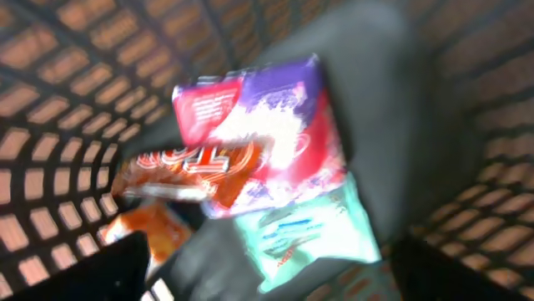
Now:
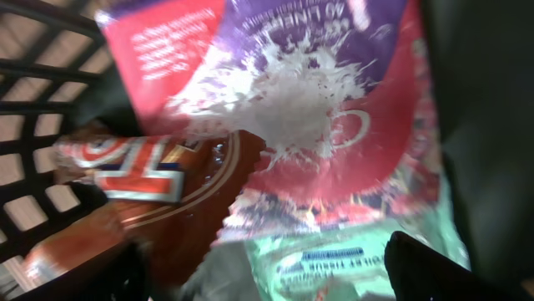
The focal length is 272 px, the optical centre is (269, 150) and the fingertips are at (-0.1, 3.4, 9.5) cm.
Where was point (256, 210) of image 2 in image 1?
[254, 191]
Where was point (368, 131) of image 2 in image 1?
[309, 144]
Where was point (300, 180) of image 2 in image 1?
[278, 172]
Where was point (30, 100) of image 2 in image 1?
[109, 137]
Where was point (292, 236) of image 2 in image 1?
[269, 212]
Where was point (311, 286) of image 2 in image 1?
[284, 246]
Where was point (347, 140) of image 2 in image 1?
[300, 148]
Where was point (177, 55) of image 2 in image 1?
[216, 111]
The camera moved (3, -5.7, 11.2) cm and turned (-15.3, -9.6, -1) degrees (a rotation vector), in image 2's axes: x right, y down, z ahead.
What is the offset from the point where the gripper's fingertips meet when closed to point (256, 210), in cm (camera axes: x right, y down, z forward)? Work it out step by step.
Match in image 1: (254, 191)
Lens distortion: small
With the camera's turn undone = (254, 191) rotated by (15.3, 9.6, 1) degrees = (300, 118)
Shift in y = 118 - 210 = -92 px
Pixels from centre = 118 - 150 = -32 px
Depth = (focal length * move down - pixels from centre * move ahead) / shift = (272 * (-5.7) - (-32) * 11.2) / (-92) = (-1550.4 - (-358.4)) / (-92) = -1192 / (-92) = 13.0 cm
Right of the camera = (x - centre x) * depth / focal length = (256 - 269) * 13.0 / 272 = -0.6 cm
Down from the camera = (y - centre y) * depth / focal length = (210 - 150) * 13.0 / 272 = 2.9 cm
From the fingertips = (right, down, depth) - fingertips = (-0.6, 2.9, 13.0) - (-0.1, 3.4, 9.5) = (-0.5, -0.5, 3.5) cm
Between the fingers? no
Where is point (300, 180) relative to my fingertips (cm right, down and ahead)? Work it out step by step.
Match in image 1: (278, 172)
Lens distortion: small
With the camera's turn undone = (278, 172) rotated by (15.3, 9.6, 1) degrees = (325, 99)
Shift in y = 99 - 180 = -81 px
Pixels from centre = 99 - 150 = -51 px
Depth = (focal length * move down - pixels from centre * move ahead) / shift = (272 * (-5.7) - (-51) * 11.2) / (-81) = (-1550.4 - (-571.2)) / (-81) = -979.2 / (-81) = 12.1 cm
Right of the camera = (x - centre x) * depth / focal length = (300 - 269) * 12.1 / 272 = 1.4 cm
Down from the camera = (y - centre y) * depth / focal length = (180 - 150) * 12.1 / 272 = 1.3 cm
From the fingertips = (right, down, depth) - fingertips = (1.4, 1.3, 12.1) - (-0.1, 3.4, 9.5) = (1.5, -2.1, 2.6) cm
Between the fingers? no
